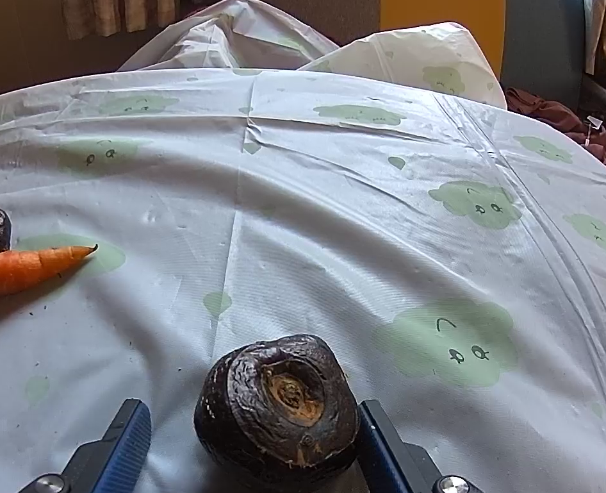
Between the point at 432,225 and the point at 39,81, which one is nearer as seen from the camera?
the point at 432,225

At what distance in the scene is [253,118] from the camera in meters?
0.278

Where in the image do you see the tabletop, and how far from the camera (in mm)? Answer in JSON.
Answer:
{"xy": [318, 216], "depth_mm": 194}

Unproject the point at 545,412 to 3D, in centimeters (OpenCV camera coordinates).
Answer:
(9.8, 5.9, 12.3)

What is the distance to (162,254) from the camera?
168mm

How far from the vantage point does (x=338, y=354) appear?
0.137 meters

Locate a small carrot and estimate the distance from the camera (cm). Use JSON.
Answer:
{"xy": [29, 267], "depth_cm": 14.1}

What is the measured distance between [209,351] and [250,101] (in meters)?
0.235

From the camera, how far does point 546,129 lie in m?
0.372

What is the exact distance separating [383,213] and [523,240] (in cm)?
8.7

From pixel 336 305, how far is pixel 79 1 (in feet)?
3.530

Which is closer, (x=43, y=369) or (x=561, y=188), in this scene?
(x=43, y=369)

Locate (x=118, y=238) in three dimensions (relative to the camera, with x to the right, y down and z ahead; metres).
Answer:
(-0.087, -0.006, 0.174)

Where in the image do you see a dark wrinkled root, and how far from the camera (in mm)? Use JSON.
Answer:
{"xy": [277, 415], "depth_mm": 92}

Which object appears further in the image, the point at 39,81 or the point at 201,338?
the point at 39,81

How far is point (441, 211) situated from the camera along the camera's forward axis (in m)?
0.213

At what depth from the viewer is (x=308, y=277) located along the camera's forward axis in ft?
0.541

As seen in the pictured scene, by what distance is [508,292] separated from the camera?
171 millimetres

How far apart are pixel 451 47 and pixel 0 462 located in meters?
0.625

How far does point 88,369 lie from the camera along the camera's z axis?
0.121m
